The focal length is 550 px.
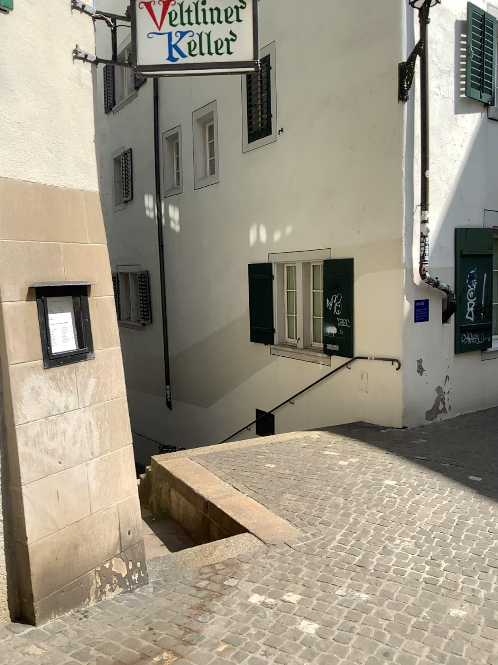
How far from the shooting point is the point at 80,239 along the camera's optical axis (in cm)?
309

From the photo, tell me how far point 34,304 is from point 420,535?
118 inches

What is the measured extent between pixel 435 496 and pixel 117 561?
2.69m

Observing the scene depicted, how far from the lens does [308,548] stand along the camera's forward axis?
383 centimetres

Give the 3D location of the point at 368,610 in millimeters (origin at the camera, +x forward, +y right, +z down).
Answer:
(3023, 646, 1526)

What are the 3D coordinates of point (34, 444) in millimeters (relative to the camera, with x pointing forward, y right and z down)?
(2793, -1091, 572)

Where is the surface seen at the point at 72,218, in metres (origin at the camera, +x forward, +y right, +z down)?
(3.05, -0.98, -0.62)

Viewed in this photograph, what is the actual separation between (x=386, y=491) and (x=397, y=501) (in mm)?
241

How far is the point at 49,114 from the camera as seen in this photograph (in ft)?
9.52

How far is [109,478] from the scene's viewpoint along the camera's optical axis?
321 cm

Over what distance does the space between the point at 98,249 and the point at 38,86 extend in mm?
889

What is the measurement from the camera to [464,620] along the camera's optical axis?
9.63ft

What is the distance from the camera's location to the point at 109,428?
10.6 feet

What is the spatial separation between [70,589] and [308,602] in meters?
1.31

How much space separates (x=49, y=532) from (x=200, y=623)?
917mm

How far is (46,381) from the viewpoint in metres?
2.87

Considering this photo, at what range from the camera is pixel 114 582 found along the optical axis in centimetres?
319

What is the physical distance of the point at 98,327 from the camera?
3.19 meters
